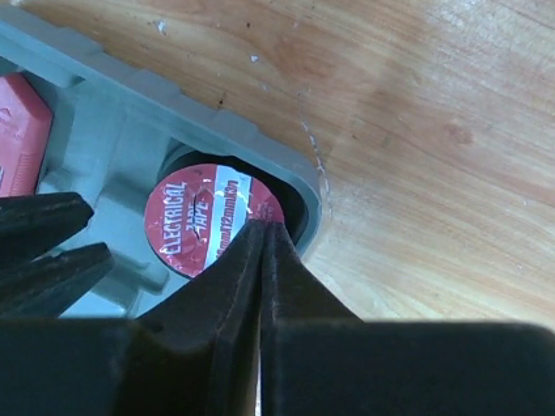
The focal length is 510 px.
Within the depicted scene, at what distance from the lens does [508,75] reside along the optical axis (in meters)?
0.136

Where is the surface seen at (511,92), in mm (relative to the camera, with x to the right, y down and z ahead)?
(65, -32, 138)

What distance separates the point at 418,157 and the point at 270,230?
0.052 m

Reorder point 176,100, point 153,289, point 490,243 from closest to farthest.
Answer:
point 176,100, point 490,243, point 153,289

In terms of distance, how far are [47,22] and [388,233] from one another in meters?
0.123

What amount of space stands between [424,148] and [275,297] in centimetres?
8.2

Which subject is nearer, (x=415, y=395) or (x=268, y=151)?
(x=415, y=395)

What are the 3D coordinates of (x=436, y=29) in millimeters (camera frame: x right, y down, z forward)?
(43, -48, 134)

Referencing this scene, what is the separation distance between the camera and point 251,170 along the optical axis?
0.147m

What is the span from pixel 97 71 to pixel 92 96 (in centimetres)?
2.8

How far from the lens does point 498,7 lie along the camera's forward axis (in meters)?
0.128

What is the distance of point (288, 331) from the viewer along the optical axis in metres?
0.034

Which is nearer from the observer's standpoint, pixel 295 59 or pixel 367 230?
pixel 295 59

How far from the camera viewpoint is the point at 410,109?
0.146 metres

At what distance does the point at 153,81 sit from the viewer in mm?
145

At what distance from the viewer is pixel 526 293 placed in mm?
169

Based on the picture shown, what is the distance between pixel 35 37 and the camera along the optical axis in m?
0.133

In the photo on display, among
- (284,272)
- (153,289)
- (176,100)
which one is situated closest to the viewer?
(284,272)

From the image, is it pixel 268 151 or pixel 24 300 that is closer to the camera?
pixel 24 300

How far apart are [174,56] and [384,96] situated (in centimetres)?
6.4

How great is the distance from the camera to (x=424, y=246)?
0.168m

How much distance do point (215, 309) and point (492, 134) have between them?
0.333ft

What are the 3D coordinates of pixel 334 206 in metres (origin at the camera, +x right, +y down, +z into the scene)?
(0.019, -0.001, 0.167)
